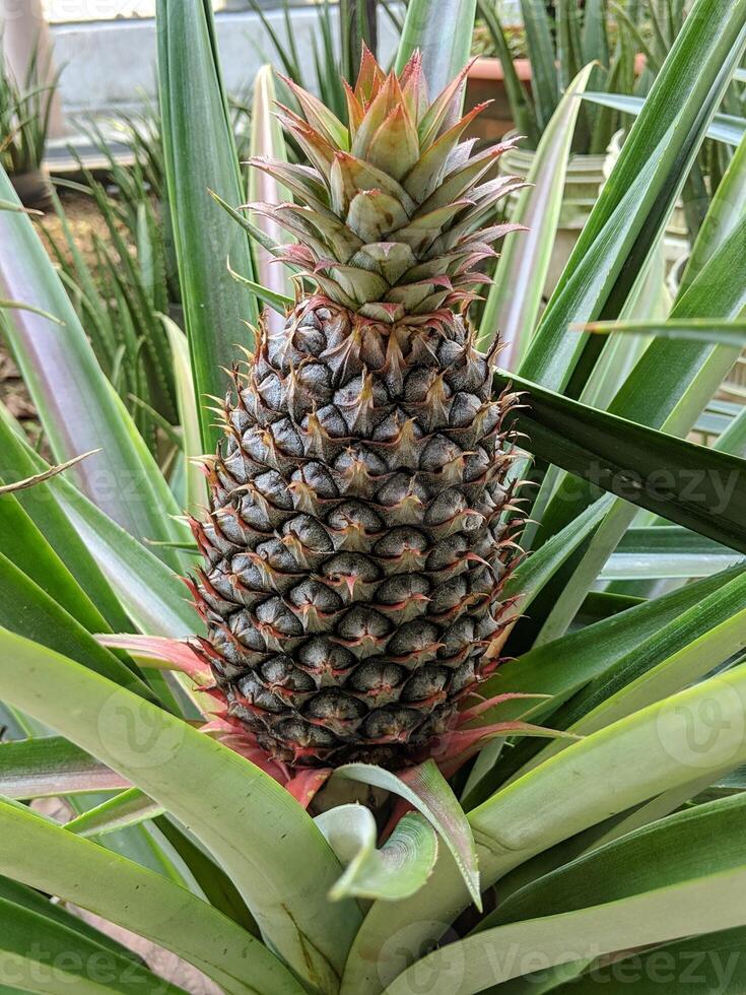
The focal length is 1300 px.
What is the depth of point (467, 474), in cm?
48.1
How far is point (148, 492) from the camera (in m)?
0.64
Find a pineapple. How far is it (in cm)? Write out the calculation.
Position in the image: (365, 448)
Opposite edges: (335, 763), (416, 57)
Size in the image = sqrt((416 - 335)^2 + (763 - 57)^2) = 711 px
Actual size: about 26.1 cm
Distance from the camera = focal length * actual size / size in the image = 1300 * 26.1 / 711 = 47.7 cm
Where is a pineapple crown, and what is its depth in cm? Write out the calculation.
Position in the image: (390, 197)
Opposite edges: (363, 51), (420, 323)
Size in the image = sqrt((420 - 363)^2 + (323 - 51)^2) = 278 px
Actual size: about 9.9 cm
Distance from the camera = focal length * actual size / size in the image = 1300 * 9.9 / 278 = 46.3 cm
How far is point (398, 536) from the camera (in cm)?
47.6
